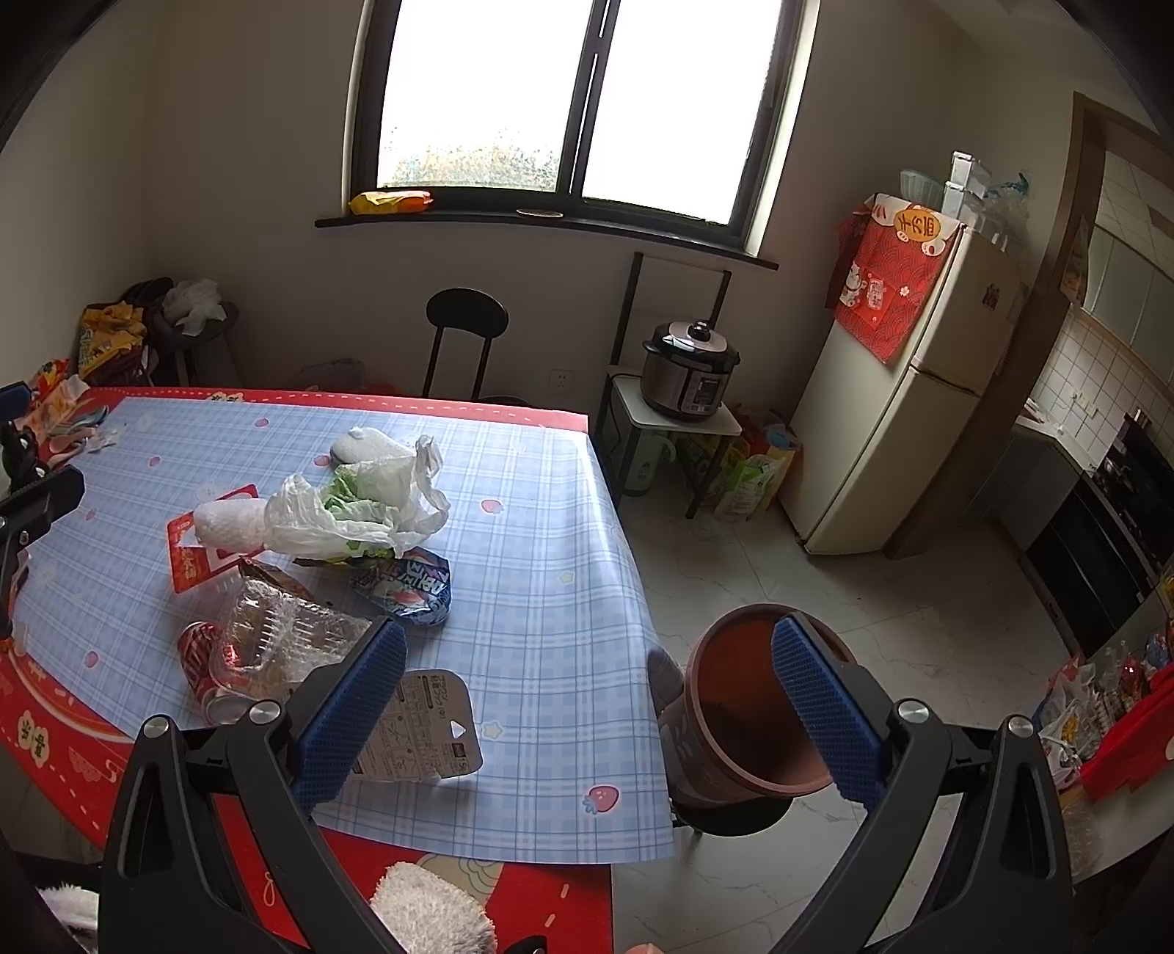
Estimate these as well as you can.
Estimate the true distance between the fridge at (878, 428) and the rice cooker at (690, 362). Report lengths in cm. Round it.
around 69 cm
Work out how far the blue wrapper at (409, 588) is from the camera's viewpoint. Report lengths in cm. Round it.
around 44 cm
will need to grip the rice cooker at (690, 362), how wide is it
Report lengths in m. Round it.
around 0.27 m
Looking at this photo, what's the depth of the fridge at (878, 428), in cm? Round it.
around 127 cm
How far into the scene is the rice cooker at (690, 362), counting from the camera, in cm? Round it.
around 125 cm
